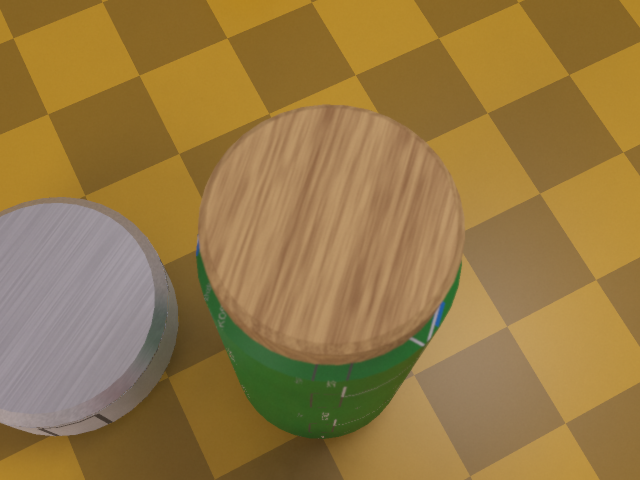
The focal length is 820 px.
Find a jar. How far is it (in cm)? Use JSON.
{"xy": [328, 262], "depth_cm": 17.9}
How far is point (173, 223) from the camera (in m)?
0.339
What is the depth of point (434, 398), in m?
0.317
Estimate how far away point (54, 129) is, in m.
0.353
